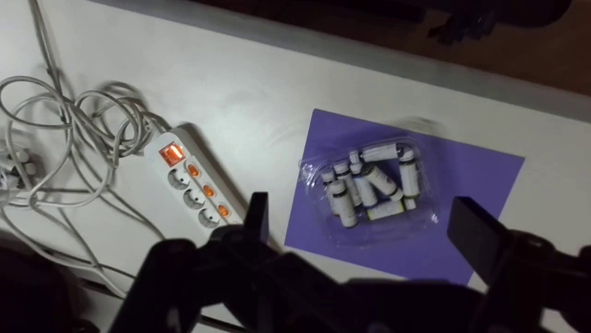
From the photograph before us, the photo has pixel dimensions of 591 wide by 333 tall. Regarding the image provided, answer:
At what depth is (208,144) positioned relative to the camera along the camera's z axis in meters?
0.578

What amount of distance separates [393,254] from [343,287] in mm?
547

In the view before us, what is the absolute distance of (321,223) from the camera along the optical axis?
596 mm

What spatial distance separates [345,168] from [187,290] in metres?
0.447

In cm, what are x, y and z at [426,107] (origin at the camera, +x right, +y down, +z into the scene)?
(19.4, -9.1, 50.7)

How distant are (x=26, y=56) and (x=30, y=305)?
0.483m

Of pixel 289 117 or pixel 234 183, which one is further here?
pixel 234 183

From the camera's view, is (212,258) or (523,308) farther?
(212,258)

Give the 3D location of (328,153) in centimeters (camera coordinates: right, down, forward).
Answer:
(5.1, -2.4, 55.1)

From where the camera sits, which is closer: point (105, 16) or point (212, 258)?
point (212, 258)

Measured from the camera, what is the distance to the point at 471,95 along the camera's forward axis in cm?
49.2

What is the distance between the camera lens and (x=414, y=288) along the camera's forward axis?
9.4cm

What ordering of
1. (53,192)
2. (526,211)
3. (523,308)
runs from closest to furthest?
(523,308)
(526,211)
(53,192)

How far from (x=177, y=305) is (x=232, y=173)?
50.8 cm

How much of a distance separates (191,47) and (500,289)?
1.765 ft

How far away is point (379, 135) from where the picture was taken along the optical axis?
1.735 ft

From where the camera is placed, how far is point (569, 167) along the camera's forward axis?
50.6 cm

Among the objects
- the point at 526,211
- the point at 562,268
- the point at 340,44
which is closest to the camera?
the point at 562,268

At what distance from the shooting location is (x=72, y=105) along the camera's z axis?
564 millimetres

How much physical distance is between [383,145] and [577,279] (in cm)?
40.9

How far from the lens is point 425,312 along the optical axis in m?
0.085

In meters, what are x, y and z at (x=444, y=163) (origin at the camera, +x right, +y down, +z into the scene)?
(0.230, -0.007, 0.531)

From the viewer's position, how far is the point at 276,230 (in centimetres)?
61.5
